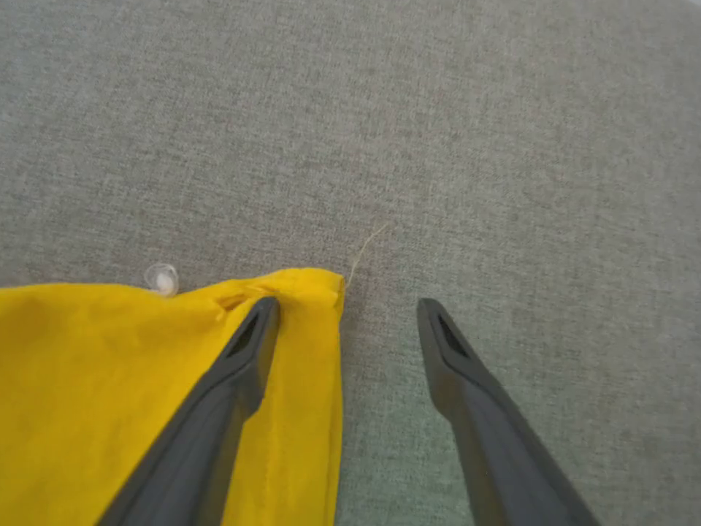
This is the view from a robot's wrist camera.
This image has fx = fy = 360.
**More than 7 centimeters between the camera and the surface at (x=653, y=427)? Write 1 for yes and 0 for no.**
1

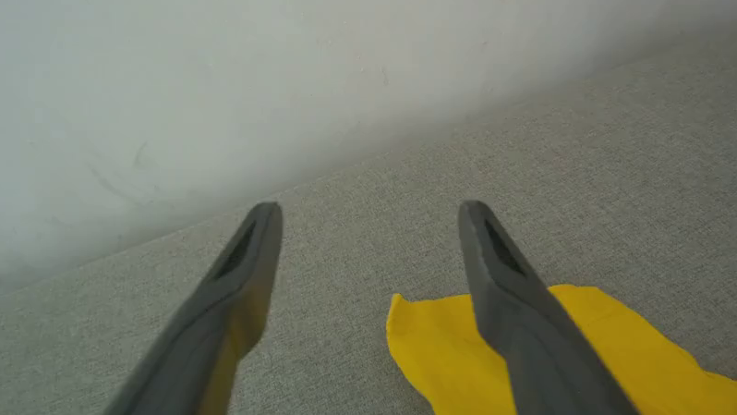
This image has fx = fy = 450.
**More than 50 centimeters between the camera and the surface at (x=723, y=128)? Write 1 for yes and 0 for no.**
0

